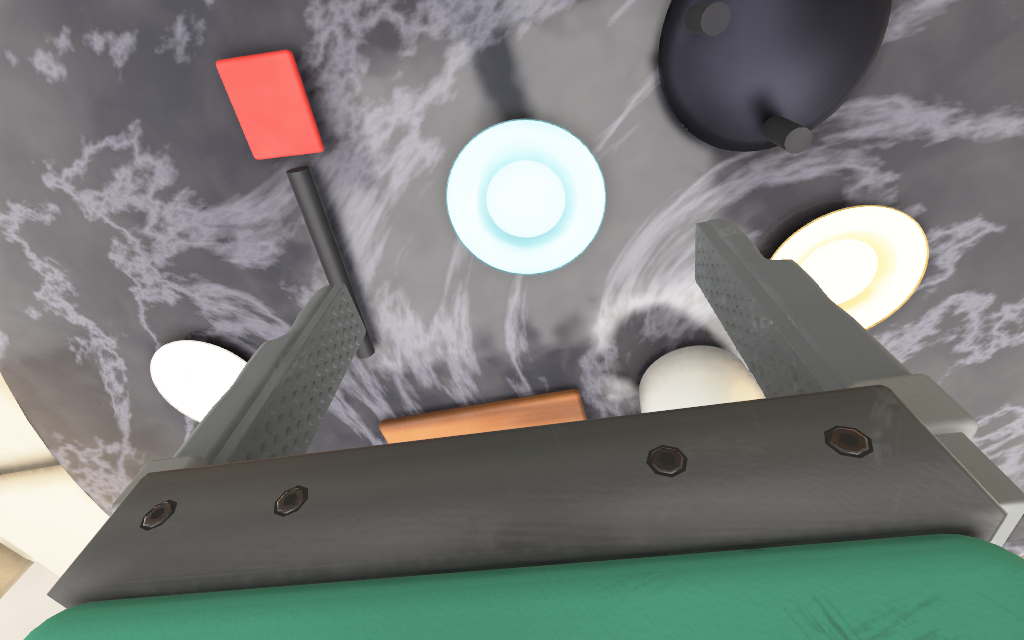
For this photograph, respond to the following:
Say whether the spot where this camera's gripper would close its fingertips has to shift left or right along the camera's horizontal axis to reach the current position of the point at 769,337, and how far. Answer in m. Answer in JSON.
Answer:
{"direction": "right", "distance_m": 0.052}

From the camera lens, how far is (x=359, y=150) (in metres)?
0.323

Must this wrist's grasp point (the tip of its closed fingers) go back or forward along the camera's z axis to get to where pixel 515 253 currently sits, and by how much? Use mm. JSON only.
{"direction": "forward", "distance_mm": 193}

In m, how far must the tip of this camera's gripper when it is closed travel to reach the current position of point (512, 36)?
0.202

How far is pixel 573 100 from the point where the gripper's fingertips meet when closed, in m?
0.195

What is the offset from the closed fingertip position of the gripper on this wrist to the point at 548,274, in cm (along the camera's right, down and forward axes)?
(2.7, -2.3, 21.4)

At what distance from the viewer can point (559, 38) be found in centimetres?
27.9

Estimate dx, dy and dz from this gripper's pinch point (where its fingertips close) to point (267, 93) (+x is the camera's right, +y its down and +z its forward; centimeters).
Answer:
(-15.4, -12.9, 14.1)

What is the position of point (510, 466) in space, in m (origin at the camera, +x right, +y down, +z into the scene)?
(0.000, 0.019, 0.062)

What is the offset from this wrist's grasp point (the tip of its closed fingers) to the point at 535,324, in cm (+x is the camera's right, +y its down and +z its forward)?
(1.8, 1.6, 24.0)

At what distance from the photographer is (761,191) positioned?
32.0cm

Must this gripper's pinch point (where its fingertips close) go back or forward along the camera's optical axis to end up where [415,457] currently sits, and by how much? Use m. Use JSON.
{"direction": "back", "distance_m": 0.086}

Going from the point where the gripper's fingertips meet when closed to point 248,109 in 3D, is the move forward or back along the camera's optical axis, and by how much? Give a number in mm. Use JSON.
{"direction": "forward", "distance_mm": 147}

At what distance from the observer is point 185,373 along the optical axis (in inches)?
17.43

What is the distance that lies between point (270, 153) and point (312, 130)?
3.6 cm

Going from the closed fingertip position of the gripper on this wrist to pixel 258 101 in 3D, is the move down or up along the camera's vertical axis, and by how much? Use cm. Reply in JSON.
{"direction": "up", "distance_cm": 12.5}

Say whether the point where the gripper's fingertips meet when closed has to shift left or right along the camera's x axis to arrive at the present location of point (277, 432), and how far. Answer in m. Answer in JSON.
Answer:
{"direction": "left", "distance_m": 0.057}

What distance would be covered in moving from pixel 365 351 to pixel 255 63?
21.9cm

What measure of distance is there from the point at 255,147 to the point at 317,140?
4.3 centimetres

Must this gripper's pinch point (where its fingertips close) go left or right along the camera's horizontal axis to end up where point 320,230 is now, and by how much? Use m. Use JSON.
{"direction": "left", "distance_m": 0.141}
